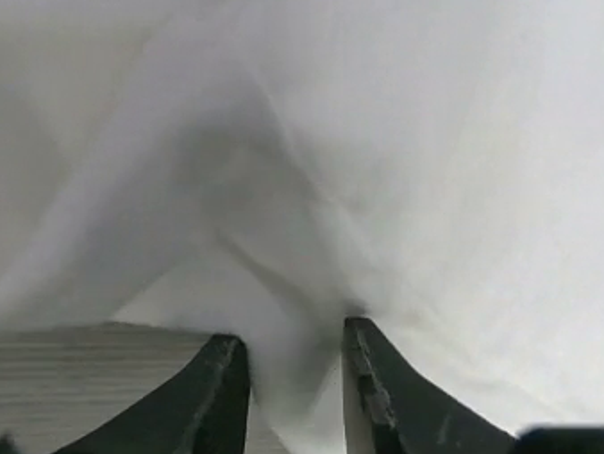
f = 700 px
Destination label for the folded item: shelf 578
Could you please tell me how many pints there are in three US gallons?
There are 24 US pints in three US gallons.
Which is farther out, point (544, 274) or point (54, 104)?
point (544, 274)
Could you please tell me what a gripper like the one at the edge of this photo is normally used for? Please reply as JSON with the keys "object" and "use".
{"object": "gripper", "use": "grasping and holding things"}
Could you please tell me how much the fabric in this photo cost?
The photo can't show that.
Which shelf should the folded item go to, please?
Shelf 578
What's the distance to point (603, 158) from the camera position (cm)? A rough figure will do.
around 14 cm
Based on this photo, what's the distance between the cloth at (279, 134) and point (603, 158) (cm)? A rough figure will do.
around 7 cm
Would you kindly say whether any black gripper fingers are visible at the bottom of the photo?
Yes, they are.
